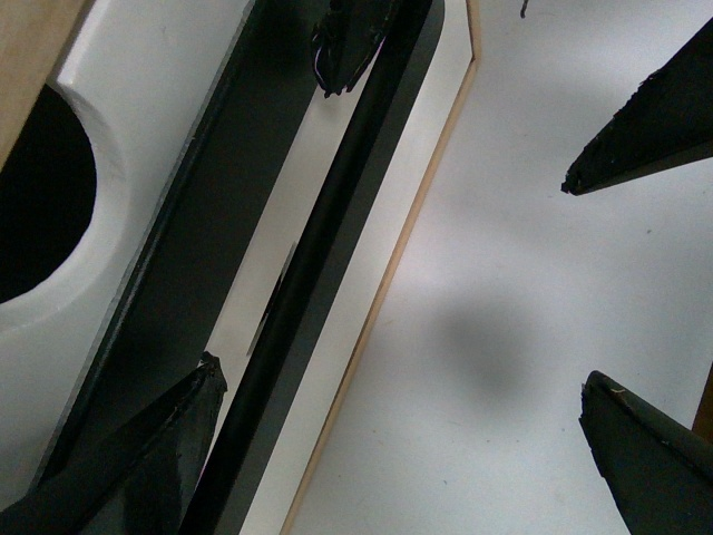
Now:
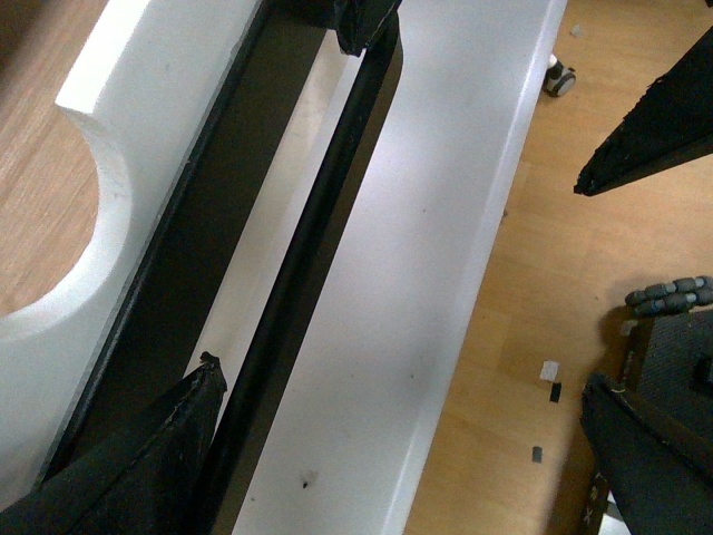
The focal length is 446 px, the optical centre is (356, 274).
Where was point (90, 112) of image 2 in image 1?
moved
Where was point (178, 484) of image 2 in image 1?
on the gripper
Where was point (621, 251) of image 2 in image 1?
out of view
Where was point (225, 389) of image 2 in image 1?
on the gripper
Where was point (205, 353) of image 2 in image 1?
on the gripper
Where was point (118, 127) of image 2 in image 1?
moved
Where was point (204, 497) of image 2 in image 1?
on the gripper
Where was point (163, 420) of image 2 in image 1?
on the gripper
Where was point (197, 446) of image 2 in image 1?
on the gripper
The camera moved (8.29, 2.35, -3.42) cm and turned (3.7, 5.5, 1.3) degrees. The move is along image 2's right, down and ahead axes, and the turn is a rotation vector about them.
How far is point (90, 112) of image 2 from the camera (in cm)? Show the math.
In image 1: it moved, so can't triangulate
Depth ≈ 7.0 cm
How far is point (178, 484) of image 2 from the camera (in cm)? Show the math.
In image 1: it moves with the camera, so can't triangulate
Depth ≈ 8.2 cm
